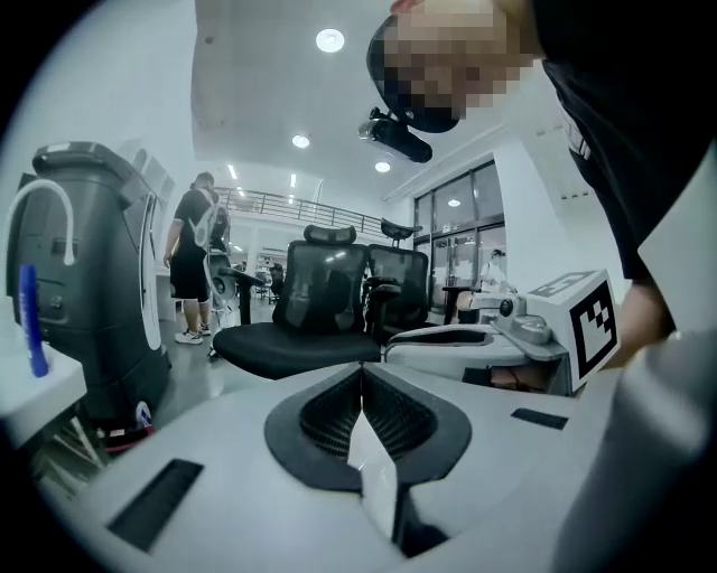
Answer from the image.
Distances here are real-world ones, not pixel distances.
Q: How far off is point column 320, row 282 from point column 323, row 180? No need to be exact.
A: 22 feet.
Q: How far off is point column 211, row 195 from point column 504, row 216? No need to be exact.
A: 16 feet.
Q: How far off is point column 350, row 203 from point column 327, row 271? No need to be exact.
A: 20 feet.
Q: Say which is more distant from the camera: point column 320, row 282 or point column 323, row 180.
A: Point column 323, row 180.
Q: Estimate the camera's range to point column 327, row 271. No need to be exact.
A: 3 feet.
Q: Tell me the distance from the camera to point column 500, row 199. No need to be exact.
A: 11 feet.
